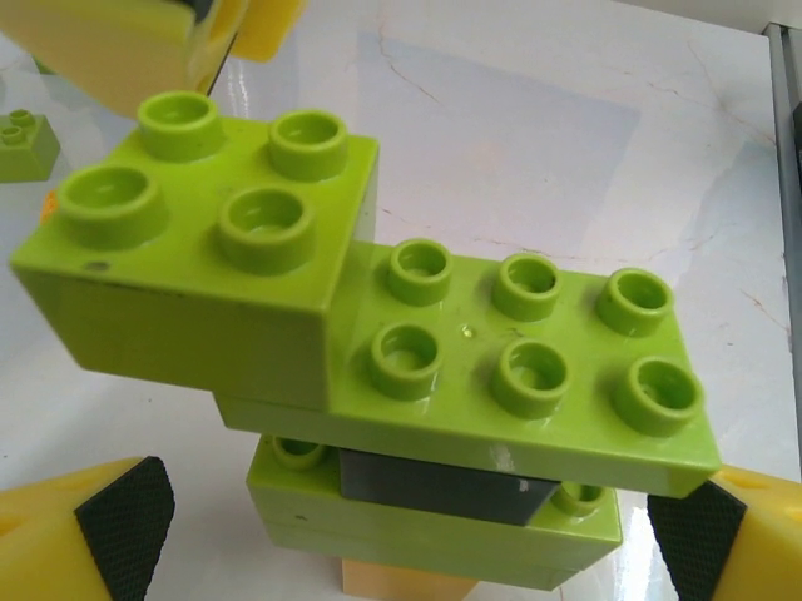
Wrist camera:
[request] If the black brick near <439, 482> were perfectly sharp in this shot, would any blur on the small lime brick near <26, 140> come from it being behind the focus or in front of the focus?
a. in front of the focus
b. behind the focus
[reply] b.
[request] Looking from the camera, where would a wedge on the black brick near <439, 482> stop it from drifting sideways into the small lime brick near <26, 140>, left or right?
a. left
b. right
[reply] a.
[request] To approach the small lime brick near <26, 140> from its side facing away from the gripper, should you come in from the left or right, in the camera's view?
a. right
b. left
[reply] b.
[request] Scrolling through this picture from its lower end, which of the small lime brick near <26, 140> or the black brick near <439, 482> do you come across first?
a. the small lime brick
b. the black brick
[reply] b.
